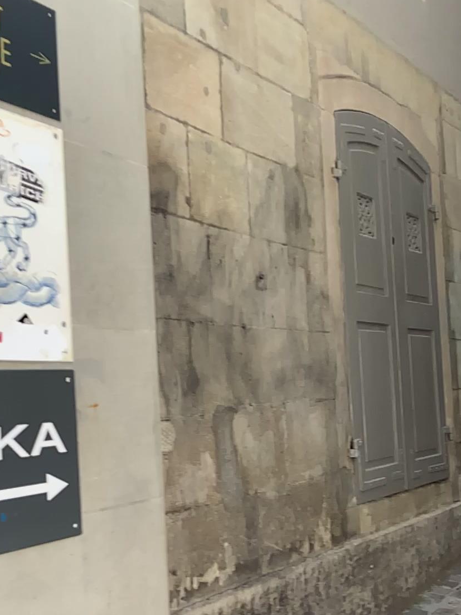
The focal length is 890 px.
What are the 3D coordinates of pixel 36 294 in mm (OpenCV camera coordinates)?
(-454, -28, 2098)

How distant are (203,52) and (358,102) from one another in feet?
4.07

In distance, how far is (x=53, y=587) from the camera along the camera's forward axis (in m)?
2.05

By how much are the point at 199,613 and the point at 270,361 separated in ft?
3.11

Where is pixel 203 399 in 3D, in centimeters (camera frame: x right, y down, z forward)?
(-9, 29, 283)

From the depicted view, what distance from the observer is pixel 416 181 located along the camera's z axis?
4559 millimetres

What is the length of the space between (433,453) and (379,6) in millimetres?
2233

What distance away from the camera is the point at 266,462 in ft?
10.2

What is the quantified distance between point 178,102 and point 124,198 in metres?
0.57

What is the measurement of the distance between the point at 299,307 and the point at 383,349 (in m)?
0.77

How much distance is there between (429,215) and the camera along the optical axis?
4656mm

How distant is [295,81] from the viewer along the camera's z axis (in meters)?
3.57

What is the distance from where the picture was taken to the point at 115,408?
91.2 inches

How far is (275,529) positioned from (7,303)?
1.50m

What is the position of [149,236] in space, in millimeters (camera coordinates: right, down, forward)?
(-234, -204, 2593)

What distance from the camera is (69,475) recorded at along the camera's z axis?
213 centimetres

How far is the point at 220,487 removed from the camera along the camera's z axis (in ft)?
9.38

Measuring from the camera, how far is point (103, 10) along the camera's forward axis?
2442 mm
